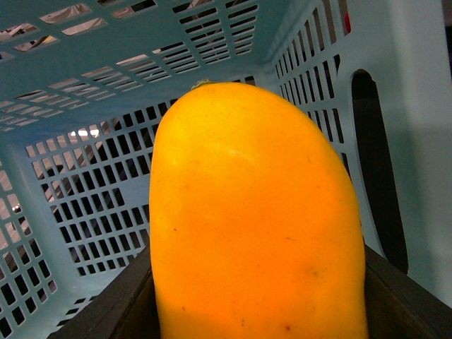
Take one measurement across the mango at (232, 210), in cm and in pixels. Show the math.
Physical span ≈ 5.4 cm
Edges: (150, 210), (359, 210)
Apparent span = 359 - 150 = 209 px
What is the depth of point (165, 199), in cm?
6.9
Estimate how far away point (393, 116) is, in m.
0.113
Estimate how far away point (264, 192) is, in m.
0.066
